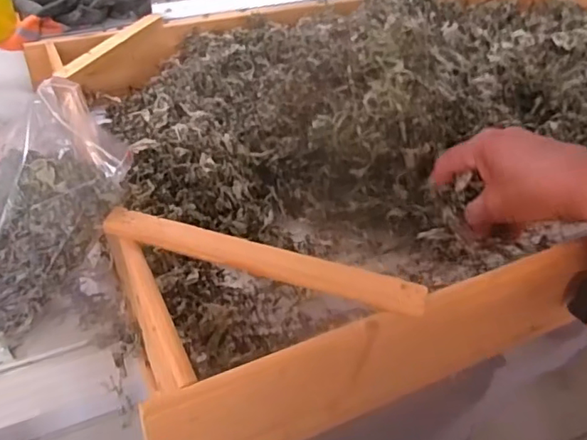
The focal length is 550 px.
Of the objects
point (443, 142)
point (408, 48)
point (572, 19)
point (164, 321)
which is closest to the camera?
point (164, 321)

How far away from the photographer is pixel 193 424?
11.16 inches

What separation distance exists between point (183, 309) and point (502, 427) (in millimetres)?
906

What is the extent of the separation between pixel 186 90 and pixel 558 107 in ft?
1.373

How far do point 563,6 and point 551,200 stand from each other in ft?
1.821

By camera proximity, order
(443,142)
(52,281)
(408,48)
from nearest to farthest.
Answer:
(52,281) → (408,48) → (443,142)

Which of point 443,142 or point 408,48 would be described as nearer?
point 408,48

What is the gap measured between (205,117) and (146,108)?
0.286 feet

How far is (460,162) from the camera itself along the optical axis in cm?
43.4

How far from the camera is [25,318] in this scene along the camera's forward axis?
1.185 feet

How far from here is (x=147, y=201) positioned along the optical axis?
47.1cm

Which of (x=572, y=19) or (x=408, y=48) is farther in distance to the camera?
(x=572, y=19)

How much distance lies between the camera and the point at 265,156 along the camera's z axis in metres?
0.501

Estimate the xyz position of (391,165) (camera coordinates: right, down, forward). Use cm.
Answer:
(8.9, -5.4, 53.3)

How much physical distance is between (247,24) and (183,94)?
6.99 inches

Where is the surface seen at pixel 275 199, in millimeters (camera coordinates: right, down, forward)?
(-20, -20, 502)

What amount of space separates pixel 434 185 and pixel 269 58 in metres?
0.293

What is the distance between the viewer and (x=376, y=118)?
476mm

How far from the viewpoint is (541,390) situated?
115.8 centimetres

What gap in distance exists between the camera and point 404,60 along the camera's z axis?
506 mm

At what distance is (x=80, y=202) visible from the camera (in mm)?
342

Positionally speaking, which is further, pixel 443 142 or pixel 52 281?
pixel 443 142

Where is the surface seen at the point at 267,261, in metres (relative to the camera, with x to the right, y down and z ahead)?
(-0.018, 0.024, 0.327)
